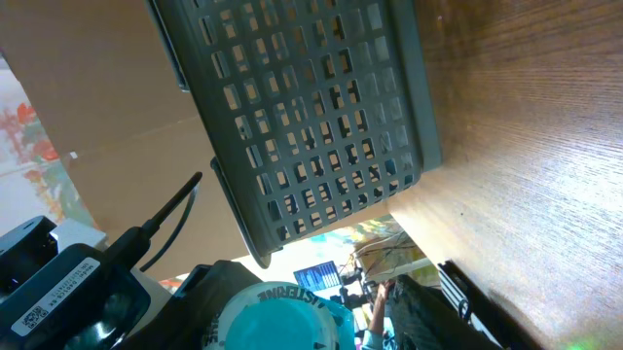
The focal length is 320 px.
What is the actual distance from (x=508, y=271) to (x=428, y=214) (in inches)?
7.90

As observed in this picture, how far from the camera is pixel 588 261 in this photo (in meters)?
0.24

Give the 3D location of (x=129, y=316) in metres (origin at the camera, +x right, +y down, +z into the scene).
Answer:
(-0.086, 0.068, 0.150)

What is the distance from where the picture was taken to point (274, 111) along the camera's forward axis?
1.192ft

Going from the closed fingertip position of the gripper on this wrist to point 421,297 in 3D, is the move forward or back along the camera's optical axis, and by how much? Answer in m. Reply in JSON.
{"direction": "back", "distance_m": 0.019}

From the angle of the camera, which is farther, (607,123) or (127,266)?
(607,123)

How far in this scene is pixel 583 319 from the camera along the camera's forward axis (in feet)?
0.86

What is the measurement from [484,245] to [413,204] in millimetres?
233

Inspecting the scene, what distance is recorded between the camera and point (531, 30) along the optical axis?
22.2 cm

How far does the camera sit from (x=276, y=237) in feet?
1.34

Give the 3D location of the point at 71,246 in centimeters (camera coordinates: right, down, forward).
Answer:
(-9.8, 3.0, 12.9)

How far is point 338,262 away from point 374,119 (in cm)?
217.3

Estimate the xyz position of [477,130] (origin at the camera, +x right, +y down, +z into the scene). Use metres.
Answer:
(0.175, -0.045, 0.326)

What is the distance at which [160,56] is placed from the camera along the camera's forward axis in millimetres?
752

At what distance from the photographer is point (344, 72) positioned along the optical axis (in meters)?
0.37

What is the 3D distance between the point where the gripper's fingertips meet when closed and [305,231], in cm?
33.2

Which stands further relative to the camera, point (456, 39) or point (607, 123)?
point (456, 39)

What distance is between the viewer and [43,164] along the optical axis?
2.21 meters

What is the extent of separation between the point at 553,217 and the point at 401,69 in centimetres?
22.8

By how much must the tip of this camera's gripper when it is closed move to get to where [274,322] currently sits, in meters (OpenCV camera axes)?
(-0.008, 0.001, -0.019)

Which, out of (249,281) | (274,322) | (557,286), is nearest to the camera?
(274,322)

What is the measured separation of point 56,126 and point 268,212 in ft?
2.28

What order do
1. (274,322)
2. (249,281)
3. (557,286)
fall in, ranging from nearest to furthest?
(274,322) < (249,281) < (557,286)

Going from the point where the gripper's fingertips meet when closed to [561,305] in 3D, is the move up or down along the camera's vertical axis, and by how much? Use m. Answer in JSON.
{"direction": "down", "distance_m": 0.084}

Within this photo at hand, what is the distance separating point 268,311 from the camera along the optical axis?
7.7 centimetres

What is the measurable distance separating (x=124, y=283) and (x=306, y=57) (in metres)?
0.29

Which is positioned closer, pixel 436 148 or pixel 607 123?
pixel 607 123
